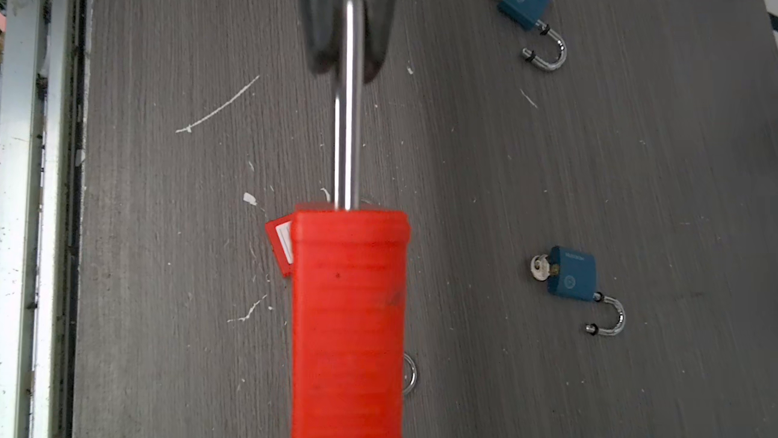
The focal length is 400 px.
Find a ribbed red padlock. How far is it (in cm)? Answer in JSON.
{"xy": [348, 245], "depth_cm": 6.7}
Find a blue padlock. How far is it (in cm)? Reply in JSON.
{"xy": [564, 267], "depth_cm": 33.5}
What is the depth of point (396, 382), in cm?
7.0
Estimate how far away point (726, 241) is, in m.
0.39
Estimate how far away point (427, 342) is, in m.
0.32
